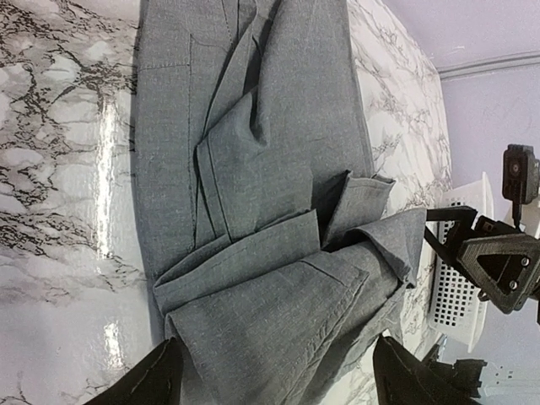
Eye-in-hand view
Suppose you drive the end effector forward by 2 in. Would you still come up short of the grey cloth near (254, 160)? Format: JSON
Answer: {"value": true}
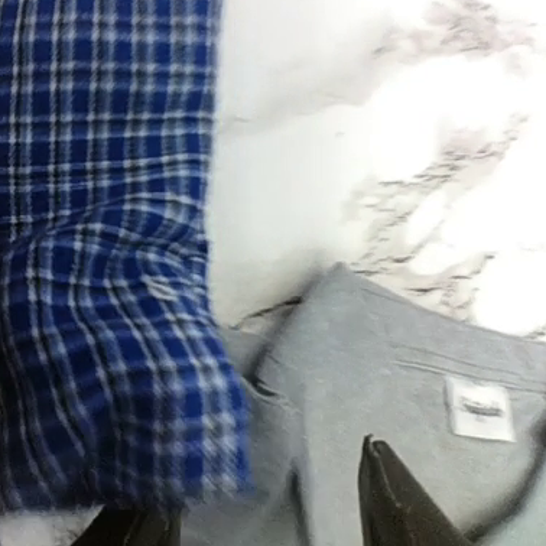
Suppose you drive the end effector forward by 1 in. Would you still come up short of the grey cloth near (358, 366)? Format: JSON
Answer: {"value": true}
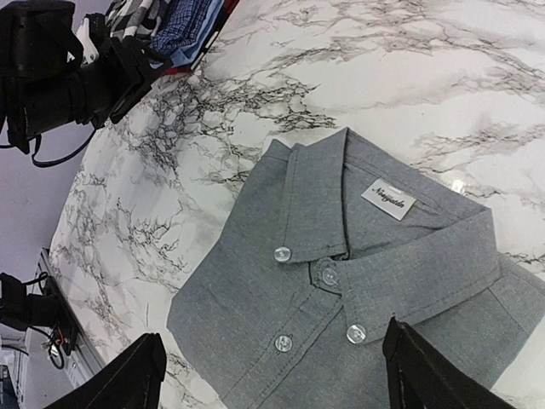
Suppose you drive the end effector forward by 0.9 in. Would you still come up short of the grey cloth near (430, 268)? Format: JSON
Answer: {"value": true}
